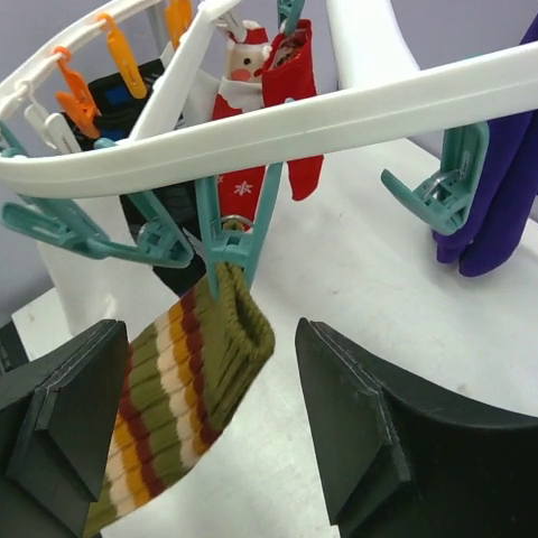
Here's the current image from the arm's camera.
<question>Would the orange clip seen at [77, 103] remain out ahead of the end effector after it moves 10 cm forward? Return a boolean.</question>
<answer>True</answer>
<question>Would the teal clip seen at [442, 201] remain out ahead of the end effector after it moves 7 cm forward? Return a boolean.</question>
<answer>False</answer>
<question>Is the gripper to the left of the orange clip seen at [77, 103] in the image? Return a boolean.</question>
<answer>False</answer>
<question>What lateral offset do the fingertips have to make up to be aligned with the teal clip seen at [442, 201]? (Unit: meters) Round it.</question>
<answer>right by 0.09</answer>
